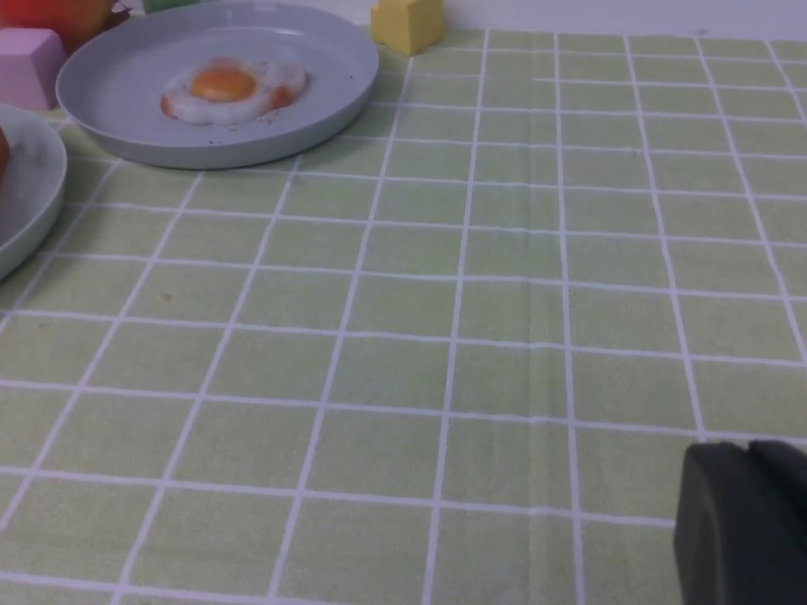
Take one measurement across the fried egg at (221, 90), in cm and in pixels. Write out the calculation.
Real size ≈ 8.2 cm
Edges: (164, 88), (299, 95)
Size in the image = √((299 - 164)² + (95 - 88)²) = 135 px
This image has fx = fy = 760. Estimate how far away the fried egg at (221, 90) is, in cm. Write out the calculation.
Distance from the camera = focal length · real size / size in the image = 760 · 8.2 / 135 = 46.2 cm
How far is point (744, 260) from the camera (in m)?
0.358
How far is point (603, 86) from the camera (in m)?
0.481
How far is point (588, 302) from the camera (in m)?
0.338
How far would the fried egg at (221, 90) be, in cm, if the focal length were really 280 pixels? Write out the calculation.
Distance from the camera = focal length · real size / size in the image = 280 · 8.2 / 135 = 17.0 cm
